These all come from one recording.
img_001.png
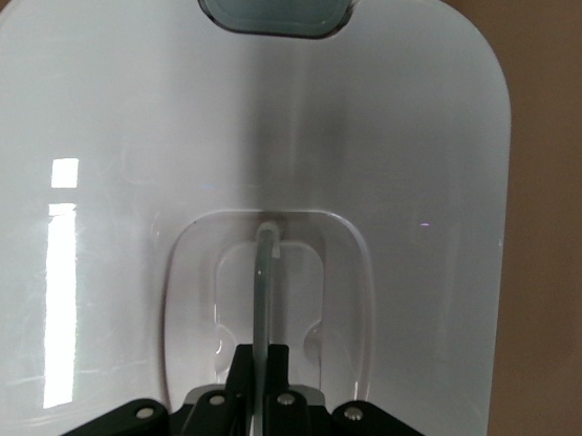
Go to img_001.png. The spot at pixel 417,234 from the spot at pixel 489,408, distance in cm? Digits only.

10.8

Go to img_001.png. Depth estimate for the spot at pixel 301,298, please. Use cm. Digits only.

18.4

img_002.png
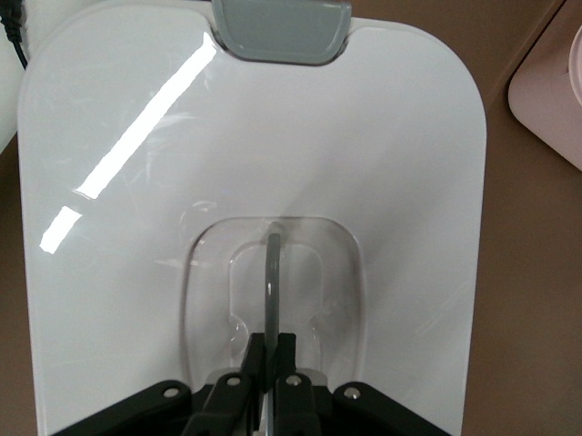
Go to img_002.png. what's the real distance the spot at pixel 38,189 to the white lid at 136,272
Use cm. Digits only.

5.6

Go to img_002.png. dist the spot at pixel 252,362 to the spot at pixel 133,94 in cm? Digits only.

12.6

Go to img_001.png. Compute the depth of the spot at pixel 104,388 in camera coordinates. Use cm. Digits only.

17.9

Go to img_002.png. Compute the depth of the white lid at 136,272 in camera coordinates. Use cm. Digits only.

17.3

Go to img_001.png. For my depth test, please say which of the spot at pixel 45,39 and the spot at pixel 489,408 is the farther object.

spot at pixel 489,408

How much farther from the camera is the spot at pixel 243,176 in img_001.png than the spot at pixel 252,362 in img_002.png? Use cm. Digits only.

4.1

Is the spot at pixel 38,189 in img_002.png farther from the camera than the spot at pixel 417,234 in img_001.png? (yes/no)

No.

